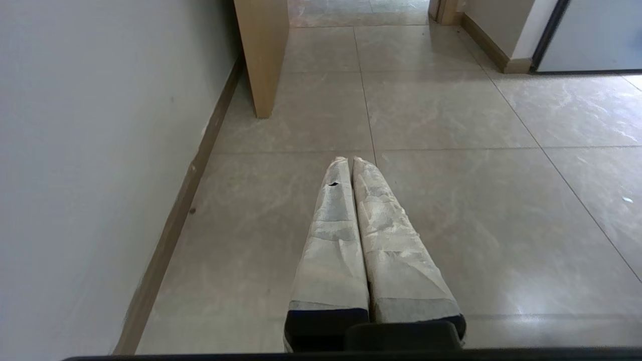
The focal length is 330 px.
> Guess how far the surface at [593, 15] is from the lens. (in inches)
52.9 inches or so.
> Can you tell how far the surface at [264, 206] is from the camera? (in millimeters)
I'd say 1005 millimeters.
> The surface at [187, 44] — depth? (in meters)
Estimated at 1.034 meters.
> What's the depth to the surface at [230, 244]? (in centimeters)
It's 90.9 centimeters away.
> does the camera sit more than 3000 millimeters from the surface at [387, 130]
No
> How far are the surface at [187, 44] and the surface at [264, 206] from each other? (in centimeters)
roughly 57.3 centimeters
